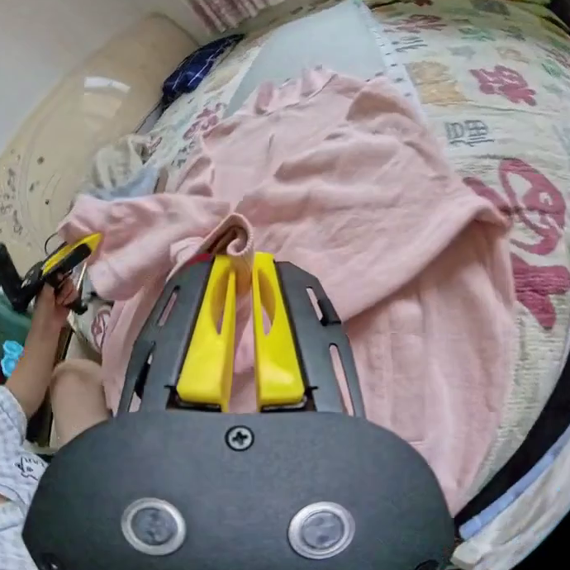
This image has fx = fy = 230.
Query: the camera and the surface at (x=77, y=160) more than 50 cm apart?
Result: Yes.
